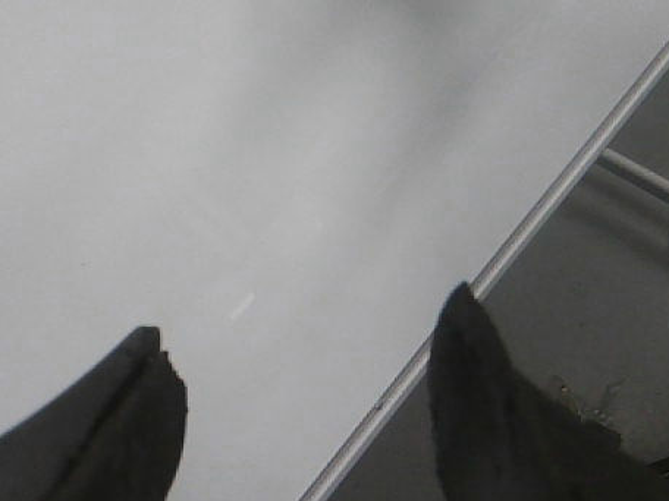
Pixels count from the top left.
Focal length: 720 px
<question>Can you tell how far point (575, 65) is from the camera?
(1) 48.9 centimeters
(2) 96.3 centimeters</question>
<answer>(1)</answer>
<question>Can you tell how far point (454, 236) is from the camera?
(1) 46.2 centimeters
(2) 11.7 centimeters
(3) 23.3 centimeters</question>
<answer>(1)</answer>
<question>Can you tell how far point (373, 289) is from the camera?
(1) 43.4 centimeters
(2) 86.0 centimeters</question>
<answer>(1)</answer>
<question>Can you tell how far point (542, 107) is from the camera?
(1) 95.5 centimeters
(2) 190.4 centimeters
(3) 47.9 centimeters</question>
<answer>(3)</answer>
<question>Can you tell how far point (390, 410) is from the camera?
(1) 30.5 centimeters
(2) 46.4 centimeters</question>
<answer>(2)</answer>
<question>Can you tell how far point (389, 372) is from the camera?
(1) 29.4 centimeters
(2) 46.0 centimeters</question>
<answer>(2)</answer>
